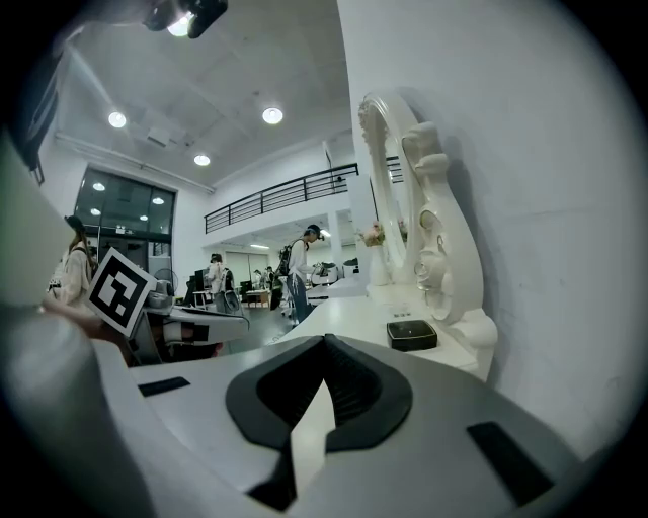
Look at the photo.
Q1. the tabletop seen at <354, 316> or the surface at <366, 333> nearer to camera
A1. the surface at <366, 333>

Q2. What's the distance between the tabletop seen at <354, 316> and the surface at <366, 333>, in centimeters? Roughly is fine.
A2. around 36 centimeters

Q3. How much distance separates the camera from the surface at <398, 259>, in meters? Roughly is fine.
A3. around 0.55 meters

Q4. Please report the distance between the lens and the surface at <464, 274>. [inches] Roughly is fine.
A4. around 6 inches

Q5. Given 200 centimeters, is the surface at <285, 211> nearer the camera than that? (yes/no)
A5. no

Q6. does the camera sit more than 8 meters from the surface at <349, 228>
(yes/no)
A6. no

